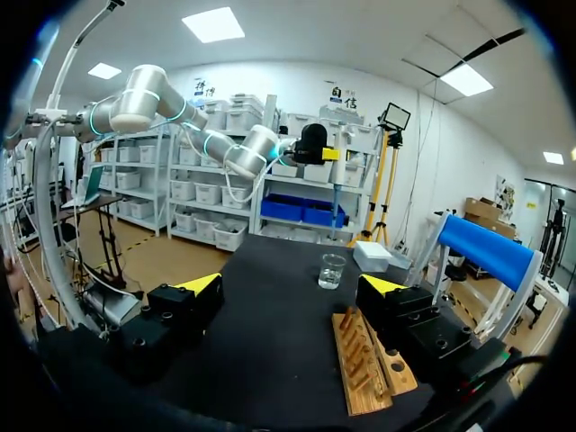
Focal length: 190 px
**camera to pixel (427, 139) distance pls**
2.16 m

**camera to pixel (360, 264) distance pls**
0.62 m

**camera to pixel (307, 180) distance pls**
1.83 m

